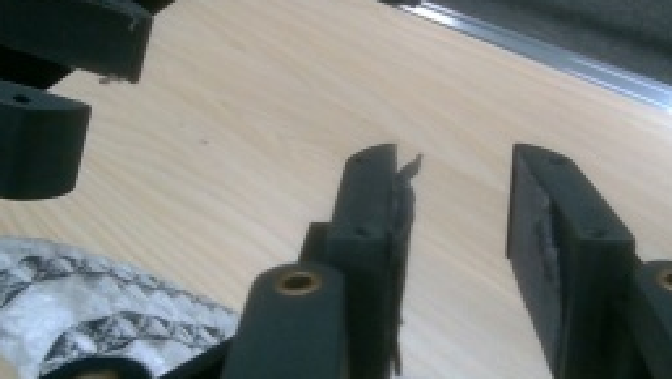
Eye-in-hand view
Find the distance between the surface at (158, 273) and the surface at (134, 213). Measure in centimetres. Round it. It's about 6 centimetres.
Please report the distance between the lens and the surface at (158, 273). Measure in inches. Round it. 16 inches or so.
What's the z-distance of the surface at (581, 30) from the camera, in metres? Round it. It's roughly 1.30 metres from the lens.
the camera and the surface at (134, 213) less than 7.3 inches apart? No.
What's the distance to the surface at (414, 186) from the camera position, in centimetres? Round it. The depth is 39 centimetres.
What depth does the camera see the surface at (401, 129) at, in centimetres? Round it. 42 centimetres from the camera.
